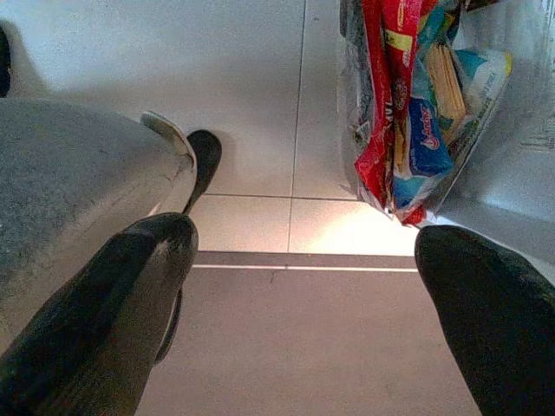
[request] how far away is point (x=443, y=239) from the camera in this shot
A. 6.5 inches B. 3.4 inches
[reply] B. 3.4 inches
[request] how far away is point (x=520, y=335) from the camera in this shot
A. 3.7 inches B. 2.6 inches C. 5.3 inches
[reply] B. 2.6 inches
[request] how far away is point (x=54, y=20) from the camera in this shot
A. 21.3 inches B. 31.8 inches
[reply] A. 21.3 inches
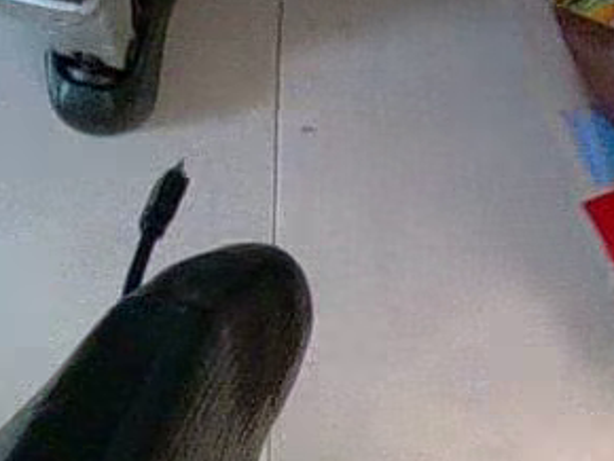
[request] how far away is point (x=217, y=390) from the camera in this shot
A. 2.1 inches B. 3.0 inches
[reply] B. 3.0 inches
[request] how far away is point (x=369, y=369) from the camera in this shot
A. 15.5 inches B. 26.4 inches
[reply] B. 26.4 inches
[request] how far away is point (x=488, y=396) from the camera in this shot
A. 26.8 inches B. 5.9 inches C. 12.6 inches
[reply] A. 26.8 inches
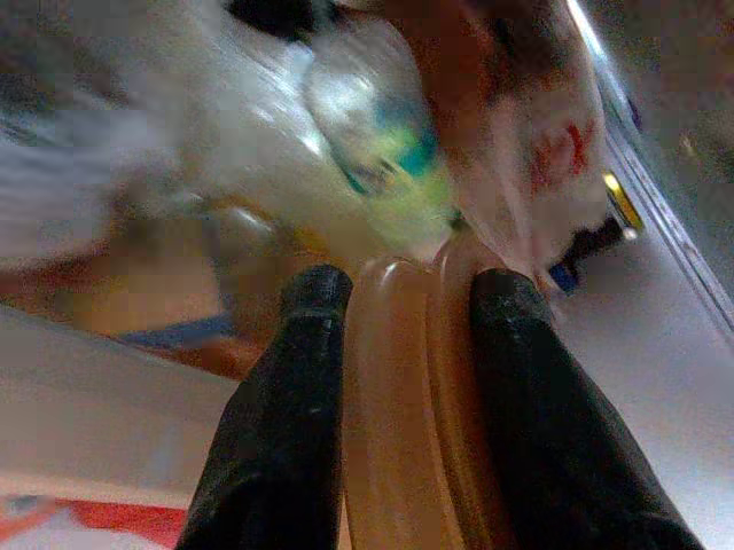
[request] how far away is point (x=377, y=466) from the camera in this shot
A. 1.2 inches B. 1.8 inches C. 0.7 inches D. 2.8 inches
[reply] D. 2.8 inches
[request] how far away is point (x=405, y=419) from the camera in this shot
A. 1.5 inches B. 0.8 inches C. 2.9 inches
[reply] C. 2.9 inches
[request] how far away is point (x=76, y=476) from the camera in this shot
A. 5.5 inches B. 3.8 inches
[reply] B. 3.8 inches
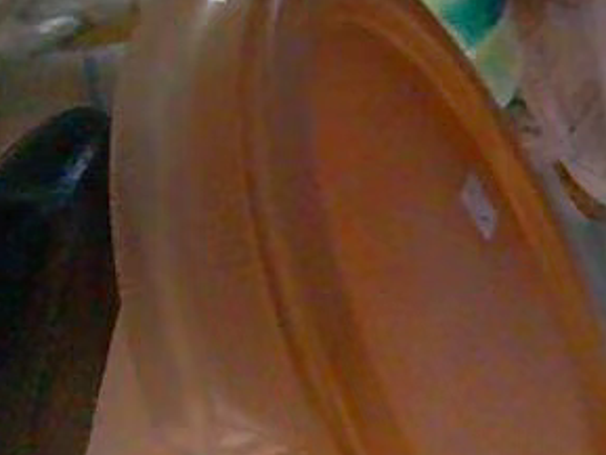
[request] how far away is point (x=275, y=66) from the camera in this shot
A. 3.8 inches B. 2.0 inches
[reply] A. 3.8 inches
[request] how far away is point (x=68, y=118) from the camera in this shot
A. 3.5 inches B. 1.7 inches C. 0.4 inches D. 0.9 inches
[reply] A. 3.5 inches
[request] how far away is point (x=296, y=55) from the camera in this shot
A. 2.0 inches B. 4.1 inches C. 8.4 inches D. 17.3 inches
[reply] B. 4.1 inches
